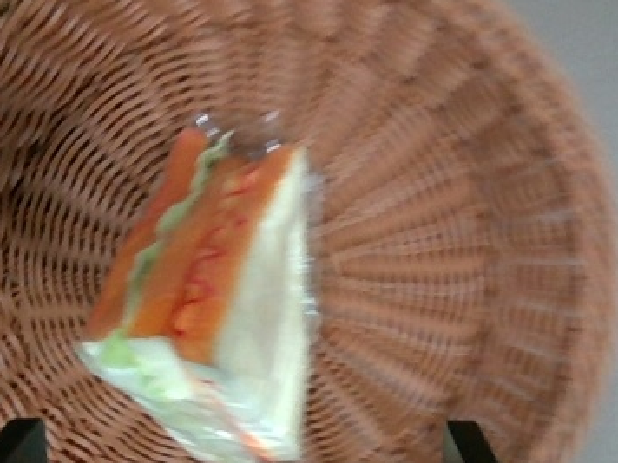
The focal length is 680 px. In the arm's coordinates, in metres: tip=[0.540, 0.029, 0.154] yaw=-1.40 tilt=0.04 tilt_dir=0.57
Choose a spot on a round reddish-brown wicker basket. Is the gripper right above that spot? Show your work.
Round reddish-brown wicker basket: at (471, 260)
Spot straight below the gripper: (261, 370)
Error right in the image ~ 0.088 m
Error up in the image ~ 0.014 m
Image right, in the arm's axes = (cos(yaw), sin(yaw)) = (cos(-1.40), sin(-1.40)) = (0.170, -0.985)
Image up, in the arm's axes = (-sin(yaw), cos(yaw)) = (0.985, 0.170)
Move = error right * image right + error up * image up = 0.088 * (0.170, -0.985) + 0.014 * (0.985, 0.170) = (0.029, -0.084) m
Target = tip + move = (0.540, 0.029) + (0.029, -0.084) = (0.569, -0.055) m
Distance to move = sqrt(0.029**2 + (-0.084)**2) = 0.089 m
Lined up (within 0.02 m)? 0.089 >= 0.02, so no
